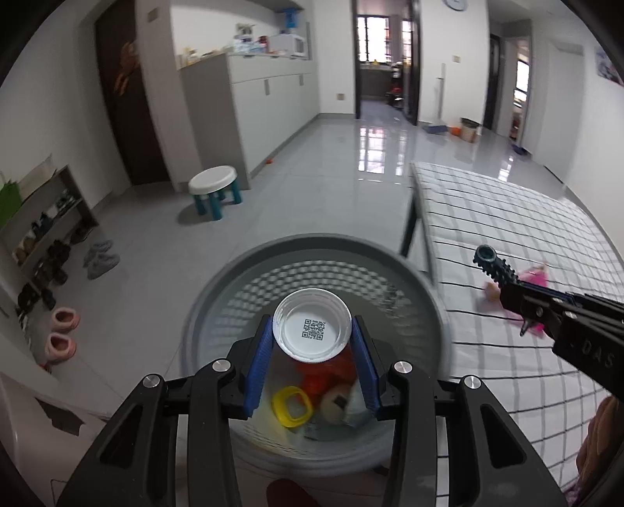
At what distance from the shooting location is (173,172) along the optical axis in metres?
1.388

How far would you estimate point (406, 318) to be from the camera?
269 mm

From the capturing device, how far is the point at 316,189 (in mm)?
1348

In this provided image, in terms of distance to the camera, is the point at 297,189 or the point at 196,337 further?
the point at 297,189

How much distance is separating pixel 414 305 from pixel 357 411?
0.648 ft

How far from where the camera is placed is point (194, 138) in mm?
1187

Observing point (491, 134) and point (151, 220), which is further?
point (491, 134)

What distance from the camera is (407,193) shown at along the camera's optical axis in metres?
1.310

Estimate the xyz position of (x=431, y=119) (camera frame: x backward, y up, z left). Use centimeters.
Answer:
(-238.2, 179.7, -151.3)

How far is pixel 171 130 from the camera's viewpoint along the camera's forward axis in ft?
3.792

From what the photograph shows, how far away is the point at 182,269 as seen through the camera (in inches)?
36.92

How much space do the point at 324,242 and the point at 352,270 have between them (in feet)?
0.174

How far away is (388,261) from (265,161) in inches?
62.36

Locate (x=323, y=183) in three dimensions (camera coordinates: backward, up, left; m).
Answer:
(-1.402, 0.472, -0.066)

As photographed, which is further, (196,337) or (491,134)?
(491,134)

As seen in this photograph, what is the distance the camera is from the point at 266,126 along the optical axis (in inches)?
56.86

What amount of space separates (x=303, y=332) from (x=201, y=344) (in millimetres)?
151

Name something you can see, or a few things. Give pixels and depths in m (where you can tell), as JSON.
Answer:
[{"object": "orange-red wrapper", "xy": [324, 371], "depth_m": 0.357}, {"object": "yellow ring", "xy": [291, 406]}, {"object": "shoe rack", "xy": [47, 230]}, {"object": "grey perforated basket", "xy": [242, 296], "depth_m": 0.295}, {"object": "checked cloth", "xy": [507, 218], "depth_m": 0.351}, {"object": "small white plastic cup", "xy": [312, 330], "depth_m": 0.127}]
